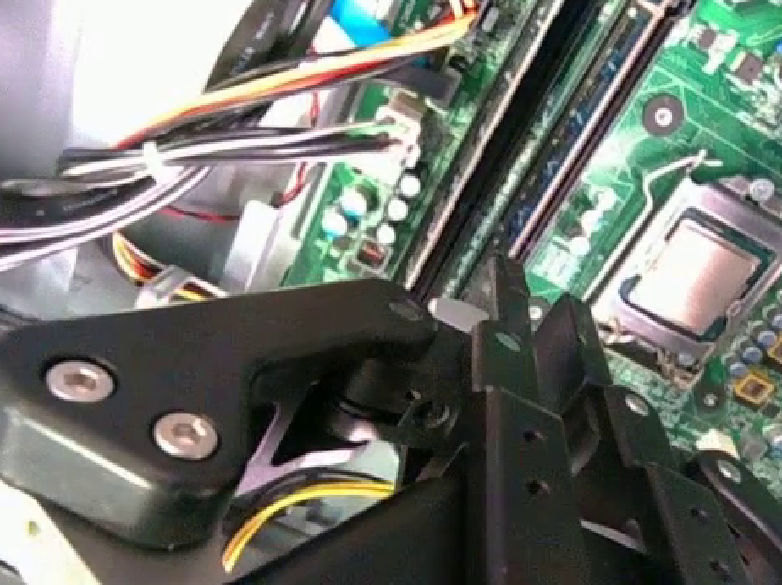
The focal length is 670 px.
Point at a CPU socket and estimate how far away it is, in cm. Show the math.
Location: (688, 274)
Endpoints: (635, 340), (749, 200)
Span in pixels = √((749 - 635)² + (340 - 200)²) = 181 px
Actual span ≈ 5.8 cm
Depth = focal length × actual span / span in pixels = 670 × 5.8 / 181 = 21.5 cm
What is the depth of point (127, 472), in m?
0.066
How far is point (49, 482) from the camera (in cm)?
6.9
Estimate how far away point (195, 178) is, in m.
0.168
